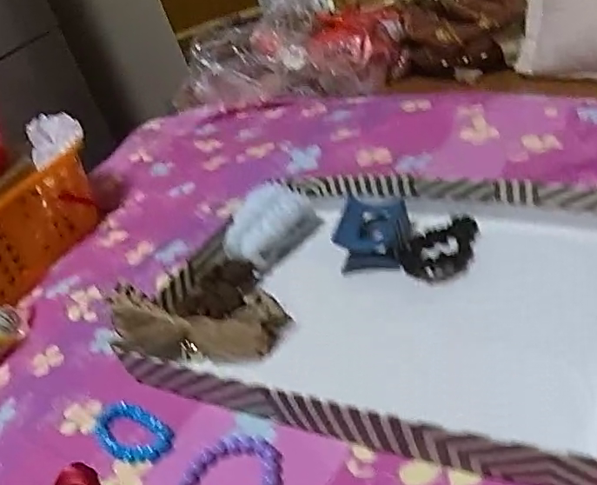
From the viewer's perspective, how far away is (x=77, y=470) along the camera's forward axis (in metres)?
0.22

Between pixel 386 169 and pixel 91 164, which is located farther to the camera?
pixel 91 164

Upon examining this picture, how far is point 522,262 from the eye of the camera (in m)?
0.35

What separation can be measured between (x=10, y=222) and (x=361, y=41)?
0.66m

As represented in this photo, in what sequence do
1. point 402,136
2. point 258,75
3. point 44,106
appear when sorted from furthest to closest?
point 44,106 → point 258,75 → point 402,136

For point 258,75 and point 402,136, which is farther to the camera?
point 258,75

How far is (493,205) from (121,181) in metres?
0.58

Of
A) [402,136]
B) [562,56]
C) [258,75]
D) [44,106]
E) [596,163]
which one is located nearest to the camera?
[596,163]

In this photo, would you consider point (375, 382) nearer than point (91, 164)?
Yes

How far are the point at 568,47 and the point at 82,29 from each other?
1.62 meters

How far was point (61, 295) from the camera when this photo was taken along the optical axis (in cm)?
56.6

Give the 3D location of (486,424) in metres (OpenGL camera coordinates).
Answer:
(0.099, -0.092, -0.253)

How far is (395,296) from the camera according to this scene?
0.36 meters

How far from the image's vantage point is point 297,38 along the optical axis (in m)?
1.01

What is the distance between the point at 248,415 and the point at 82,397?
16.5cm

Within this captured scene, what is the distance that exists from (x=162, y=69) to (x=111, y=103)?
0.31 meters

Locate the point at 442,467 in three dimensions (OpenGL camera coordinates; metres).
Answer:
(0.073, -0.111, -0.242)

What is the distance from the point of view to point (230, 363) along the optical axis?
14.19 inches

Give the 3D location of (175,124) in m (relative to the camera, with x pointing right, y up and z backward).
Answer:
(-0.222, 0.222, -0.944)

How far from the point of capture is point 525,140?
0.51 metres

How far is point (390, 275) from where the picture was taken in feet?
1.27

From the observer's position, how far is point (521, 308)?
316mm

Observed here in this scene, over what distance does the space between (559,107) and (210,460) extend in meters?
0.53
